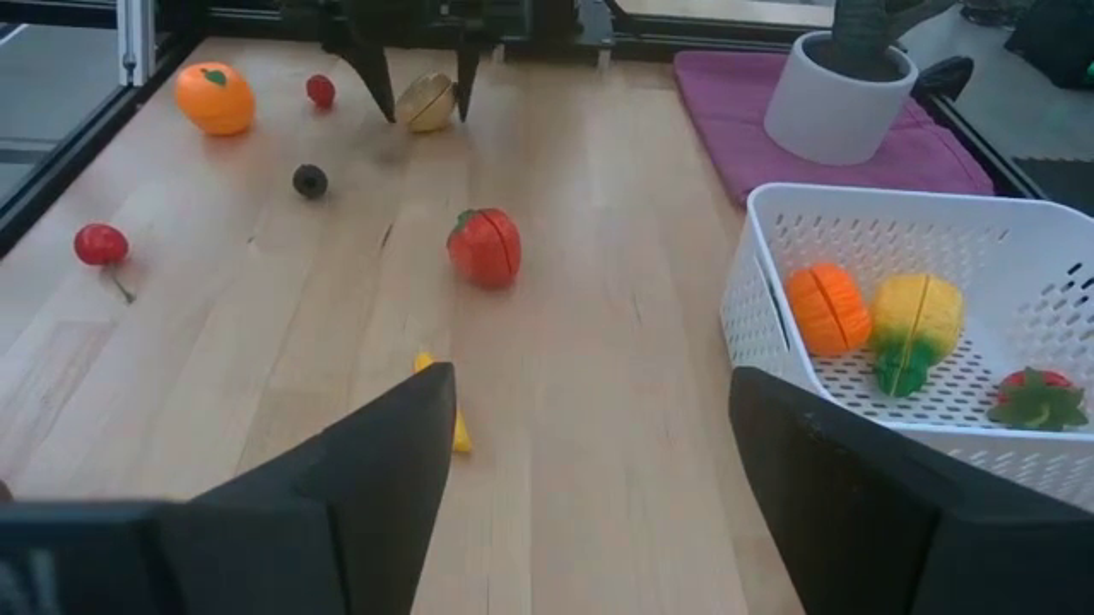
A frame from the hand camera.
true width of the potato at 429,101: 5 cm
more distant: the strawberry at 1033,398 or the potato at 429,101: The potato
